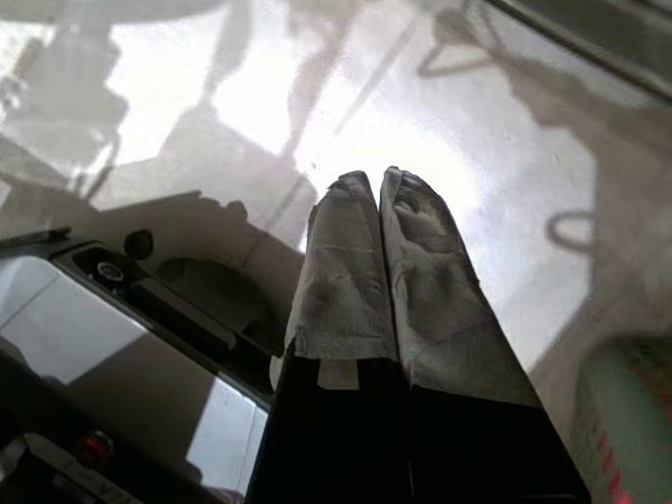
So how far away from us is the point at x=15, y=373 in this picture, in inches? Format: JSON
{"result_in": 18.7}

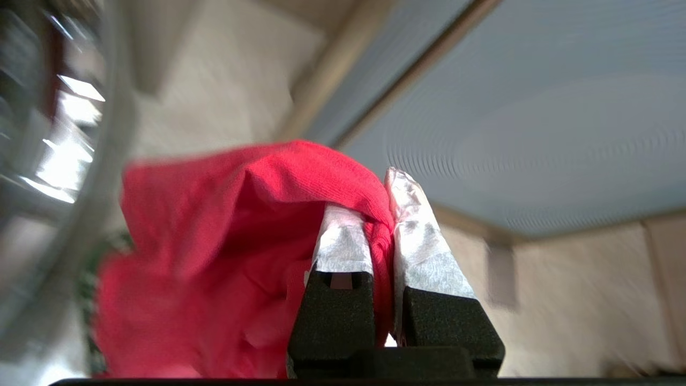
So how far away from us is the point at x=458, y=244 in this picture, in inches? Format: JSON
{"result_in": 44.6}

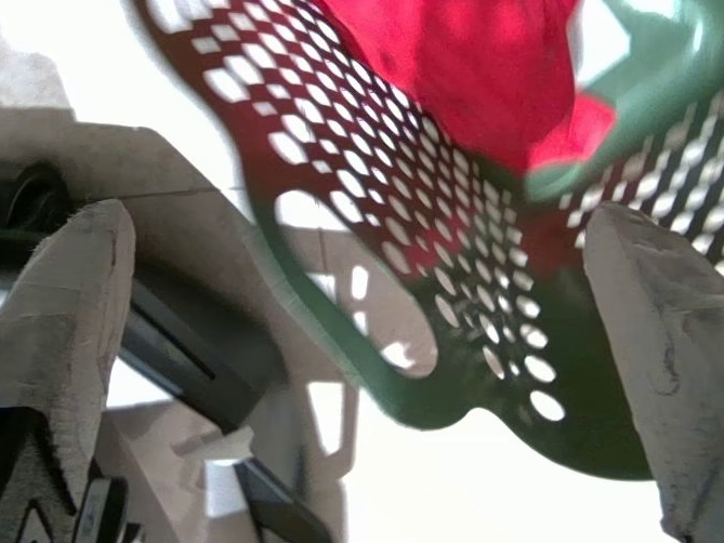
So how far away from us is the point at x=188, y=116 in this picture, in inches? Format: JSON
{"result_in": 22.1}

